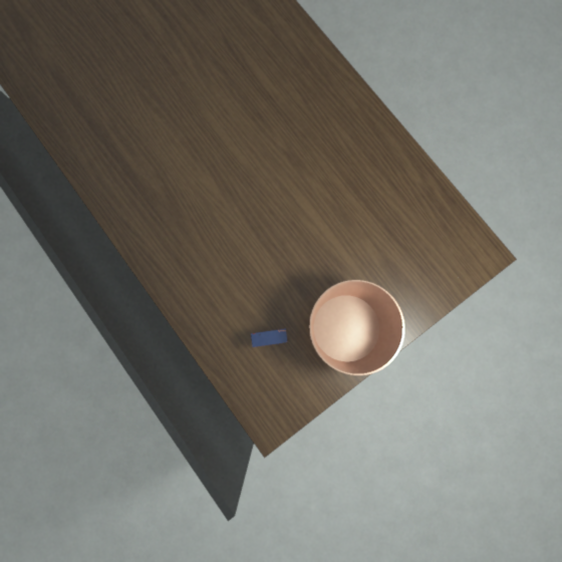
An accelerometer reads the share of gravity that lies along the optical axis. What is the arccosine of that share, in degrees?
8 degrees
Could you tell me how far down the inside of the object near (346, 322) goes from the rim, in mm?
171 mm
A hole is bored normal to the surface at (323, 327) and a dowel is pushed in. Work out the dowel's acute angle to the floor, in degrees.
90 degrees
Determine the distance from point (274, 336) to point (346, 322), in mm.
237 mm
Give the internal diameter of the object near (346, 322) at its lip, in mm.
244 mm
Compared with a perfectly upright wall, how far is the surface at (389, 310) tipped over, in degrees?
6 degrees
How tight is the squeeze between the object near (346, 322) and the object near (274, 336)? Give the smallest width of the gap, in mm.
68 mm
